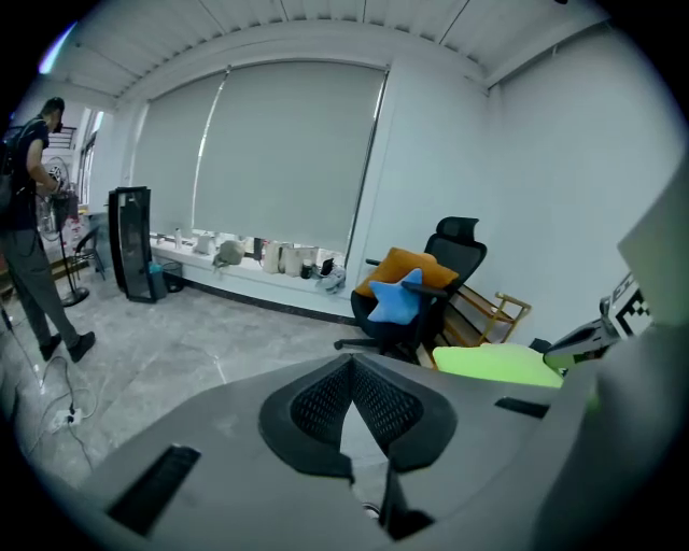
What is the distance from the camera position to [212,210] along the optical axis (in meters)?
1.290

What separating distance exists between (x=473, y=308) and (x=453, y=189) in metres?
0.955

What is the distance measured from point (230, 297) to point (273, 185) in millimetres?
1125

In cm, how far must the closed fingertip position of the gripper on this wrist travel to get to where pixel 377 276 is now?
75.3

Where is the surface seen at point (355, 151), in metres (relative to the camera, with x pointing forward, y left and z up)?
(1.180, -0.065, 1.046)

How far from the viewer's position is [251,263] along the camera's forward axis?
1.406 m

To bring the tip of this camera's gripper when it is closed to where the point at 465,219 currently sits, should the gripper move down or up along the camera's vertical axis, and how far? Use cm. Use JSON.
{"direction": "up", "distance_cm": 40.3}

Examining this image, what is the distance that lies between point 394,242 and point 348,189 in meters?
0.604

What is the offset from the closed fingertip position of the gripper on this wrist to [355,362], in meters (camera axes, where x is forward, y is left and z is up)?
(-0.013, 0.003, -0.002)

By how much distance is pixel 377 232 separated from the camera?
120.3cm

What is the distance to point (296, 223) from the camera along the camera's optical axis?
139.0 centimetres

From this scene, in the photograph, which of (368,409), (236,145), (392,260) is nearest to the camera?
(368,409)

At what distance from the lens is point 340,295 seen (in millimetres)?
1368

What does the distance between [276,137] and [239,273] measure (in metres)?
1.261

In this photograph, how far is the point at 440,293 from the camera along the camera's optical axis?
666mm

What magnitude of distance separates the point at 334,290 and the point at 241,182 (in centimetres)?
130.9

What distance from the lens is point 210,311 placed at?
3.788 ft

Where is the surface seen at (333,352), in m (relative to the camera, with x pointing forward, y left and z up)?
(1.118, 0.108, -0.562)

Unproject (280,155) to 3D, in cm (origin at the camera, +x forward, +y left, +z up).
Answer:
(117.4, 58.7, 104.4)

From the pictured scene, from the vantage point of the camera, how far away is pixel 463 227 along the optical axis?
84.9cm

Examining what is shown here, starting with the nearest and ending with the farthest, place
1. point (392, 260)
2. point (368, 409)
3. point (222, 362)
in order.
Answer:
point (368, 409)
point (392, 260)
point (222, 362)

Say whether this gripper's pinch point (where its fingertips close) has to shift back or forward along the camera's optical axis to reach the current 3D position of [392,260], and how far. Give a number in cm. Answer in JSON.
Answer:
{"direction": "forward", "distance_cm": 60.2}

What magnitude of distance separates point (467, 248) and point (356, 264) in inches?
30.78

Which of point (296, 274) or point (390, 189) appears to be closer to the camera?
point (390, 189)

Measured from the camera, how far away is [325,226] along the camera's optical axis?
1411mm

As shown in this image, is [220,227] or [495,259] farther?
[220,227]

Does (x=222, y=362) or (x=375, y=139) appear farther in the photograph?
(x=375, y=139)
